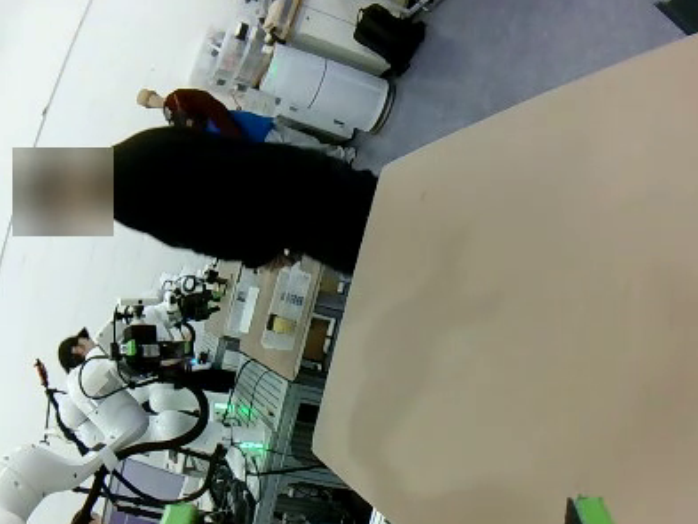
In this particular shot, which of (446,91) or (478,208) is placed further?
(446,91)

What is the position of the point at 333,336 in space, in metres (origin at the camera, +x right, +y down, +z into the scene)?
(-0.055, 0.254, 2.199)

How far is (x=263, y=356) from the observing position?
228.7 cm

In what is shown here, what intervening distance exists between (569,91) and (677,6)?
2.744 ft

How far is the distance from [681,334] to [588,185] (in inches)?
8.96

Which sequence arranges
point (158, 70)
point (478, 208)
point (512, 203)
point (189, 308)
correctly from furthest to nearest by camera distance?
point (158, 70) → point (189, 308) → point (478, 208) → point (512, 203)

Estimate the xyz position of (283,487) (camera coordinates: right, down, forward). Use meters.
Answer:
(-0.230, 0.771, 2.114)

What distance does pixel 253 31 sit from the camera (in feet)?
16.289

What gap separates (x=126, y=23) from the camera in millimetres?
5247

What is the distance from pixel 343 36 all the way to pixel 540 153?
3849 mm

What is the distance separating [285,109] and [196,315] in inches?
97.69

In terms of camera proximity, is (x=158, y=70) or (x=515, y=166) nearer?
(x=515, y=166)

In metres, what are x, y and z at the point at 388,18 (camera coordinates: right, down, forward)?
(0.255, -1.656, 4.169)

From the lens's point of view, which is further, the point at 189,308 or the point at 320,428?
the point at 189,308

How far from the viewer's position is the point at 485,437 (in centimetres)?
69.6

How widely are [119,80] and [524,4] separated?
368.4 centimetres

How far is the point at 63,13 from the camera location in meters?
5.000

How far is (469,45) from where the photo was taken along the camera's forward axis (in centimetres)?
339.4

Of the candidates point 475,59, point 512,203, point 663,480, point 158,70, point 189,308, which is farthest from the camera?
point 158,70

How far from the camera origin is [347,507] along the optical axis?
2.536m

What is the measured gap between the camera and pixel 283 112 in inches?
177.87

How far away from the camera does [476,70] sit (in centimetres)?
322.2

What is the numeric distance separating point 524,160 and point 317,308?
143.8 centimetres
